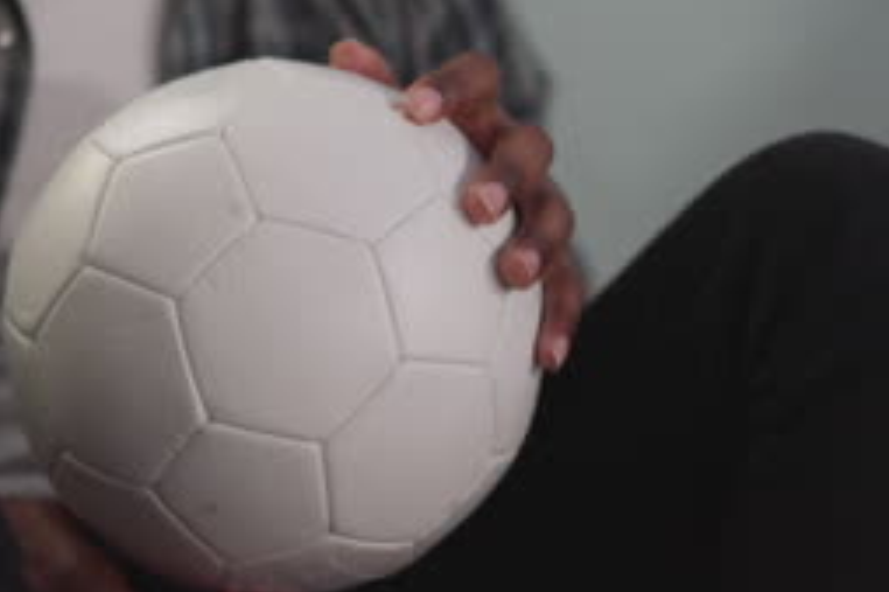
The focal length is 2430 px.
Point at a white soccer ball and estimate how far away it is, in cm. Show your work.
Pixel: (271, 334)
Edge pixels: (138, 103), (404, 565)
Apparent span = sqrt((404 - 138)^2 + (565 - 103)^2) = 533 px
True span ≈ 20.3 cm
Depth = focal length * true span / apparent span = 2430 * 20.3 / 533 = 92.5 cm
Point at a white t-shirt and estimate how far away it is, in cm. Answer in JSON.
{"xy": [78, 64], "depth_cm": 129.4}
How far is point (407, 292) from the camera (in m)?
0.92
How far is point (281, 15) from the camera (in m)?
1.37
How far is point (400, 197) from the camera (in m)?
0.93
